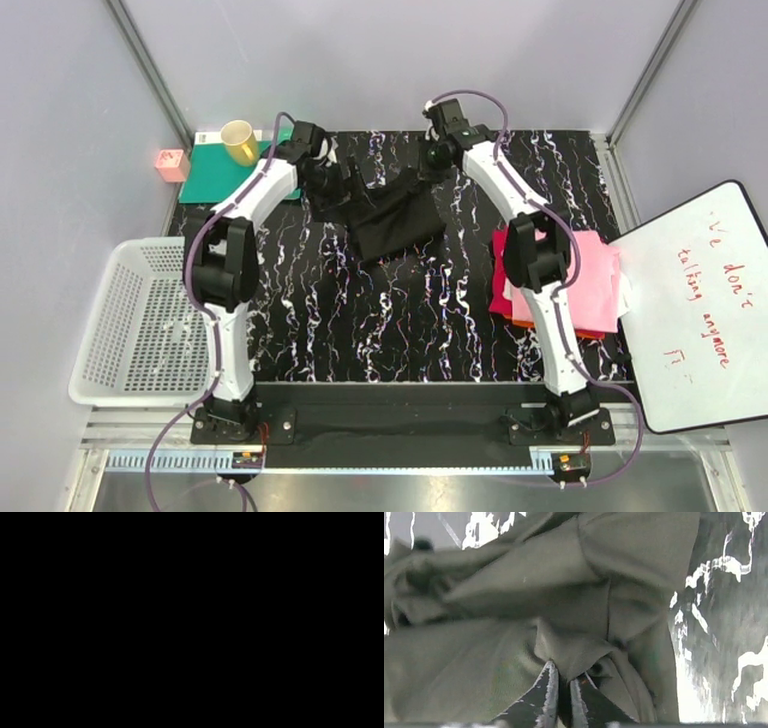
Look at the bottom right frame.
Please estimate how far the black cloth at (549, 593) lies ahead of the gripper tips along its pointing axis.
2.6 inches
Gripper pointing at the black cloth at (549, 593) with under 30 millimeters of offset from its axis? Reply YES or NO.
YES
